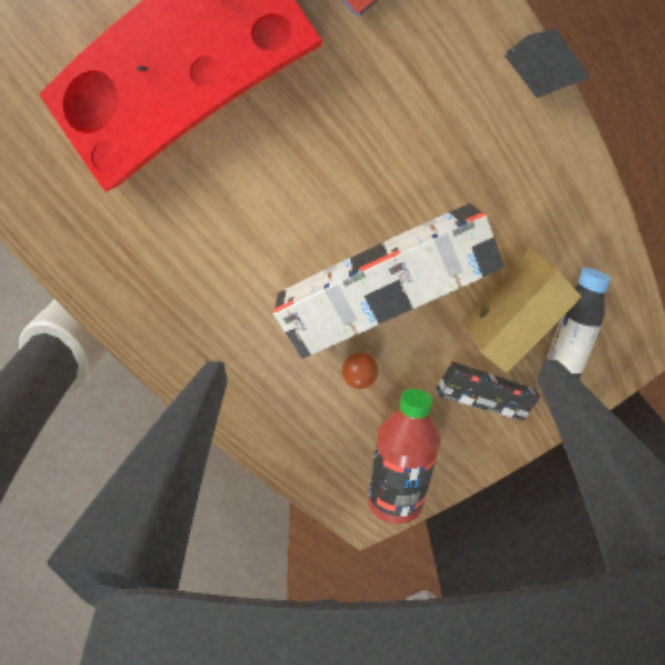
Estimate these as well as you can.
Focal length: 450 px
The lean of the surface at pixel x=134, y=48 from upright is 90°.
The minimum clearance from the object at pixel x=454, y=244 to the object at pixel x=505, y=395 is 3.8 in.
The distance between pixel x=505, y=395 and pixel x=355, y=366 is 6.7 in.
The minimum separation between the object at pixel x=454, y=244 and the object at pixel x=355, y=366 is 1.3 in.
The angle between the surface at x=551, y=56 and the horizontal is 58°.
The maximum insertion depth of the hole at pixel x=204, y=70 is 0.2 in.
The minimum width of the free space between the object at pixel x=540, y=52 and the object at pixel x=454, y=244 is 4.4 in.
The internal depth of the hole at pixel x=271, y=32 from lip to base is 0.4 in.
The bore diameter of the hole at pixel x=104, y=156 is 1.0 in.
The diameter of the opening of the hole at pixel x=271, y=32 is 1.1 in.
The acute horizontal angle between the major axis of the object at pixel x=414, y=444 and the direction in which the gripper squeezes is 86°.
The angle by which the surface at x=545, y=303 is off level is 1°.
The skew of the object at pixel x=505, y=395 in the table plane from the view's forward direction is 66°.
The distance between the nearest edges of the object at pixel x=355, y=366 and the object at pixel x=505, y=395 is 2.8 in.
